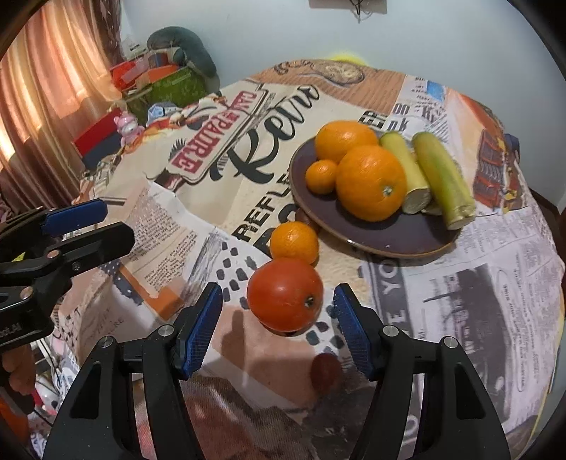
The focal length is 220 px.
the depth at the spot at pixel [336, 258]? 17 centimeters
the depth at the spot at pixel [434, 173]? 15 centimeters
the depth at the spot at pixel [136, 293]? 16 centimeters
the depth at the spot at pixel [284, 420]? 10 centimeters
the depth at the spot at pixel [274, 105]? 34 centimeters
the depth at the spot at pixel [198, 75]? 117 centimeters
